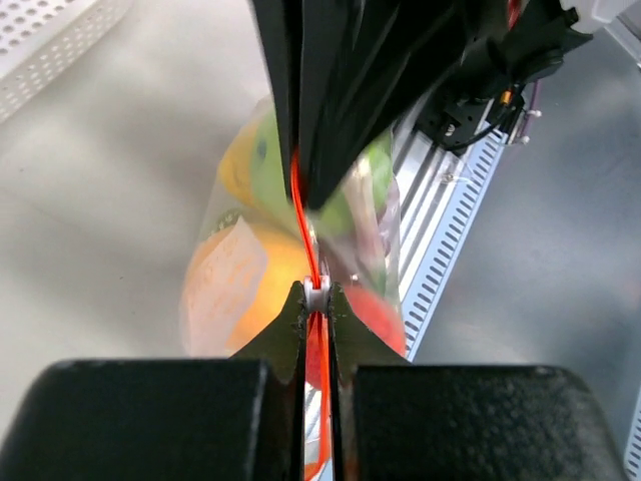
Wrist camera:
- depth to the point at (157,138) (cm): 35.2
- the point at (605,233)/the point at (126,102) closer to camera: point at (126,102)
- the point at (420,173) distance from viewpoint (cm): 44.6
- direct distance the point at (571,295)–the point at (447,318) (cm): 19.8
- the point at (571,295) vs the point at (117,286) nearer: point at (117,286)
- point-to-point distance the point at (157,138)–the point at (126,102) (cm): 4.1
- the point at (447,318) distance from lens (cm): 43.4
